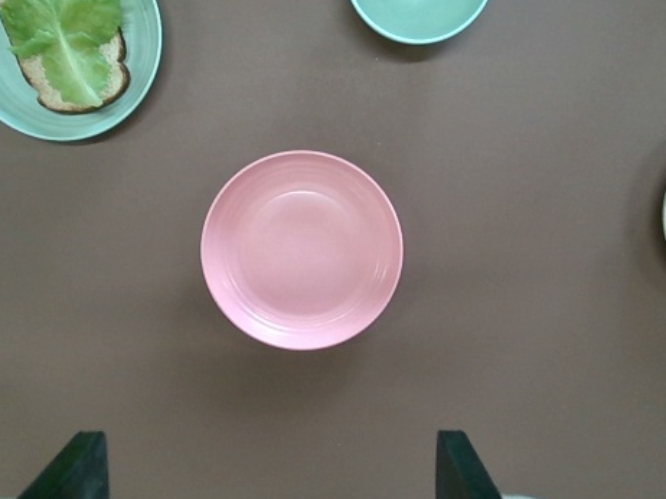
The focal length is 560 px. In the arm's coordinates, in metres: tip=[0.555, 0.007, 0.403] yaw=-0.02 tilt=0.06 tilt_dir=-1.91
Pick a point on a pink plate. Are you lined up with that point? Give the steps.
Pink plate: at (302, 241)
Spot straight below the gripper: (306, 235)
Error right in the image ~ -0.005 m
Error up in the image ~ -0.006 m
Image right, in the arm's axes = (cos(yaw), sin(yaw)) = (cos(-0.02), sin(-0.02)) = (1.000, -0.020)
Image up, in the arm's axes = (-sin(yaw), cos(yaw)) = (0.020, 1.000)
Move = error right * image right + error up * image up = -0.005 * (1.000, -0.020) + (-0.006) * (0.020, 1.000) = (-0.005, -0.006) m
Target = tip + move = (0.555, 0.007) + (-0.005, -0.006) = (0.550, 0.001) m
Length of the move = sqrt((-0.005)**2 + (-0.006)**2) = 0.008 m
Lined up (within 0.02 m)? 0.008 < 0.02, so yes
